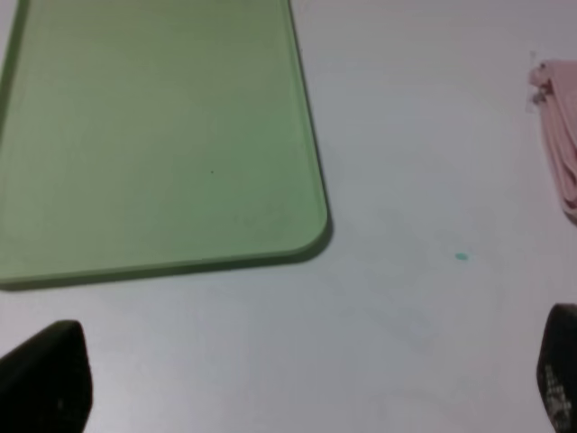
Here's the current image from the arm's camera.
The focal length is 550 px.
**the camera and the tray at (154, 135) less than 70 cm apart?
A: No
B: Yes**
B

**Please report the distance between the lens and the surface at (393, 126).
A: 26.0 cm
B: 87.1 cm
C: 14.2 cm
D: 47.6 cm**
D

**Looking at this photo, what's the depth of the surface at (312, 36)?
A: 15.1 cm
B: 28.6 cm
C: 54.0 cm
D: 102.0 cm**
C

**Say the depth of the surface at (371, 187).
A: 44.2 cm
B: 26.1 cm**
A

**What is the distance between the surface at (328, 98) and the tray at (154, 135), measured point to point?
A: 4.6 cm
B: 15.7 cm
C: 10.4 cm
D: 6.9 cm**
B

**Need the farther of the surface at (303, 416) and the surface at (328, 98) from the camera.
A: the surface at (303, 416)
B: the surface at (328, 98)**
B

